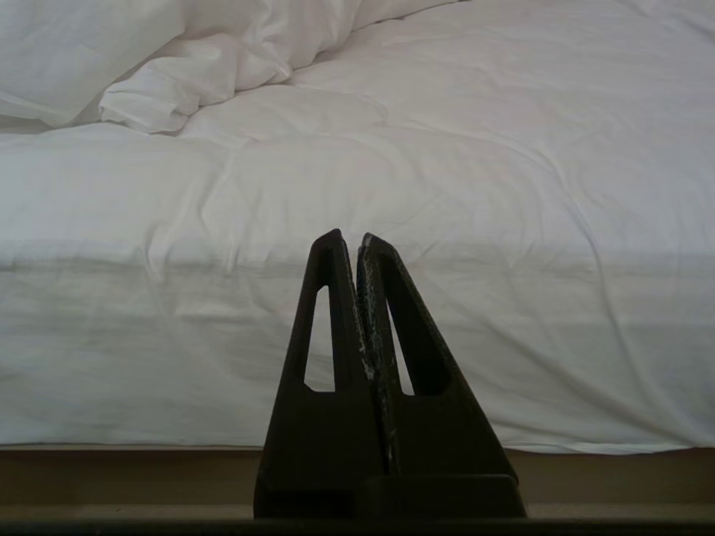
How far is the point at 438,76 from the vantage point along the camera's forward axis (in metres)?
0.649

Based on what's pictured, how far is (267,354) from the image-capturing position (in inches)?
16.60

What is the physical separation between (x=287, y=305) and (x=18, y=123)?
0.367m

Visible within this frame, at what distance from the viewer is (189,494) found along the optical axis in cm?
72.4

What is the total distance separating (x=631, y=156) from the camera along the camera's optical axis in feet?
1.549

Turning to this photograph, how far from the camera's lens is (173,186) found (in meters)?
0.411

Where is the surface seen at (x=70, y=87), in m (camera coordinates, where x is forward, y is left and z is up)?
(0.458, 0.286, 0.180)

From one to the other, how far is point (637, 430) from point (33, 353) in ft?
1.876

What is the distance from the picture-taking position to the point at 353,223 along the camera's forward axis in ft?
1.277

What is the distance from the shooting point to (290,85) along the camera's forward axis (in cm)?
60.7

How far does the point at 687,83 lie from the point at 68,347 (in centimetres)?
75.0

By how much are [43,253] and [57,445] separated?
22.5cm

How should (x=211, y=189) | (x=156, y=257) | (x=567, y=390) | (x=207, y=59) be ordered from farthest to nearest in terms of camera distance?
(x=207, y=59), (x=567, y=390), (x=211, y=189), (x=156, y=257)

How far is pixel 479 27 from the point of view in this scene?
86.9 centimetres

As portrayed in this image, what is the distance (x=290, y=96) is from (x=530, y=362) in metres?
0.393

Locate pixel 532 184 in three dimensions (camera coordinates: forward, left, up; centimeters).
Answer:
(42.5, -14.8, 7.1)

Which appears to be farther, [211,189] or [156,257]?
[211,189]

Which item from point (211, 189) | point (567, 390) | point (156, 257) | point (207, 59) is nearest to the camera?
point (156, 257)

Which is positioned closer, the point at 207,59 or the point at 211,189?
the point at 211,189

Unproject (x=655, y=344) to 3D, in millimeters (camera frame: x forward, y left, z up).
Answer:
(428, -251, -65)

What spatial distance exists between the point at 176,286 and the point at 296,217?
0.372 feet

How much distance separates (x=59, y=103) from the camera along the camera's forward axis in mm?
461

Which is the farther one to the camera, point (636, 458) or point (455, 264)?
point (636, 458)
